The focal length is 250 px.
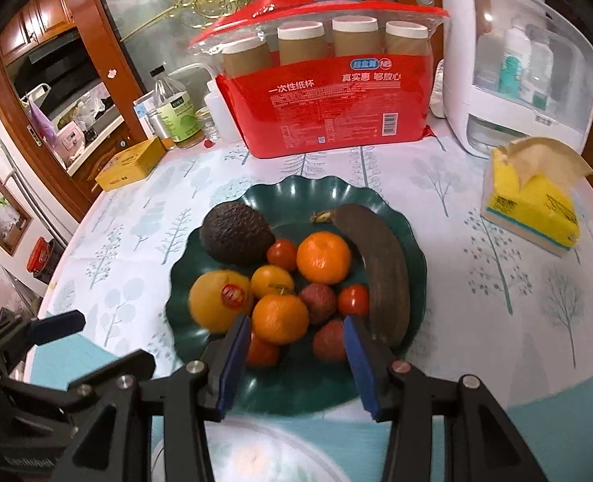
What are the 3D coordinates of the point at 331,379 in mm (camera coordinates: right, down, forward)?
(25, 100, 158)

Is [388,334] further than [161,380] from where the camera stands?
Yes

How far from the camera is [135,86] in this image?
1.393ft

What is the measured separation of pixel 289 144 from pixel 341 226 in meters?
0.176

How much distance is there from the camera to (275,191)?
0.278 metres

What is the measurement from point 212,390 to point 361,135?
1.129 feet

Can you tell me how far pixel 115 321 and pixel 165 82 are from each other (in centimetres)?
43.3

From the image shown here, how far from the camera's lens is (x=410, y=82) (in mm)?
240

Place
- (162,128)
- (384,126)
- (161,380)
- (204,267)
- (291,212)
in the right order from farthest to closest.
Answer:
(162,128) → (384,126) → (291,212) → (204,267) → (161,380)

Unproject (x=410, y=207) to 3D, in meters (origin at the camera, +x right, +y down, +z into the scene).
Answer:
(0.127, -0.039, 0.253)

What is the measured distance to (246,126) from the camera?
0.313 m

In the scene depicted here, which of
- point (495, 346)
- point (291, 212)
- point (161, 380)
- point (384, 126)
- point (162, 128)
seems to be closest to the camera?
point (161, 380)

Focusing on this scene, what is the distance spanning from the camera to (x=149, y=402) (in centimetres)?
5.9

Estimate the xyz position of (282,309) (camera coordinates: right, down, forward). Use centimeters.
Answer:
(-1.0, 4.6, 16.1)

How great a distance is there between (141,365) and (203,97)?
48.5 cm

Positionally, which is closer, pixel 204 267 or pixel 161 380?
pixel 161 380

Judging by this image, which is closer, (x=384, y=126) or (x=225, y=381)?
(x=225, y=381)

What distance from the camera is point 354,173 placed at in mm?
305

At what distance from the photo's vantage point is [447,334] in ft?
0.546

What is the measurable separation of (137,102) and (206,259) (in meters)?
0.507

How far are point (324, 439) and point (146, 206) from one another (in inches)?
16.54

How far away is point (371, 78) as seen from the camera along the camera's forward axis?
0.241 m

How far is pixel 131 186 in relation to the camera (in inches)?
17.33
